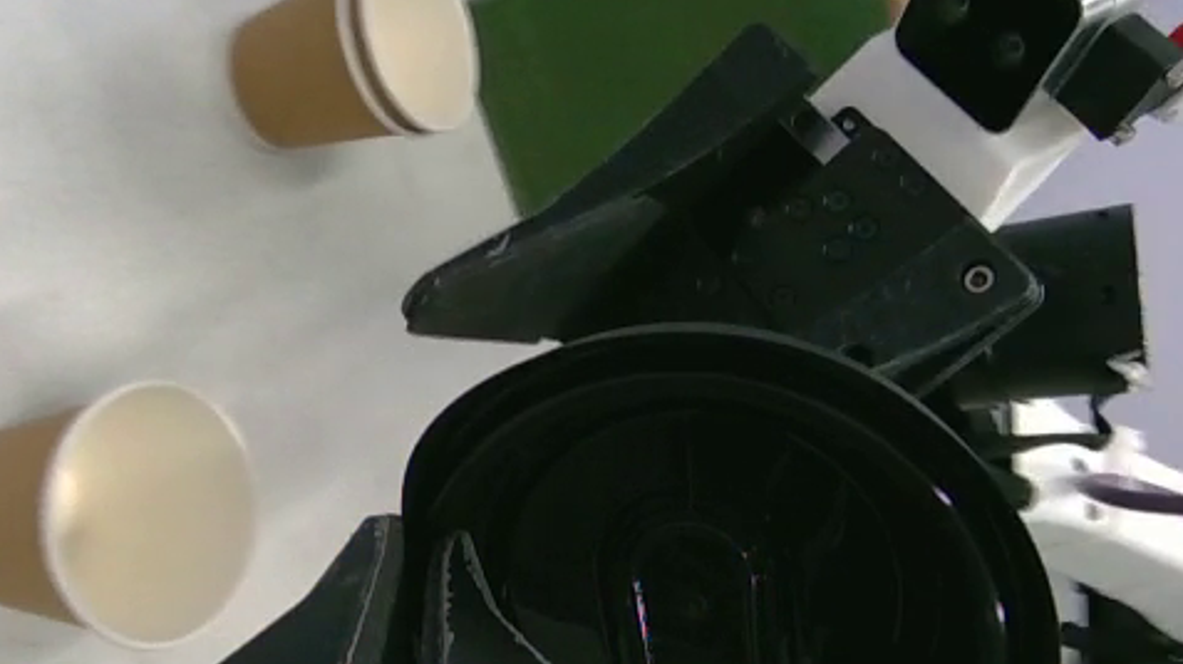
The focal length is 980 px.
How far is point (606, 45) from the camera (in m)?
0.61
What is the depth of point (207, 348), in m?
0.46
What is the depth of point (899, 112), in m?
0.25
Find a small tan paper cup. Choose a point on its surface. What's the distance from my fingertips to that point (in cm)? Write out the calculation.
Where the fingertips would meet: pixel (415, 547), depth ≈ 14.9 cm
Small tan paper cup: pixel (102, 516), depth ≈ 34.7 cm
Forward = object depth - fingertip depth = 34.7 - 14.9 = 19.8 cm
Right of the fingertips ≈ -11.8 cm
Down from the fingertips ≈ 1.2 cm
Straight-line distance = √(forward² + right² + down²) = √(19.8² + (-11.8)² + 1.2²) = 23.1 cm
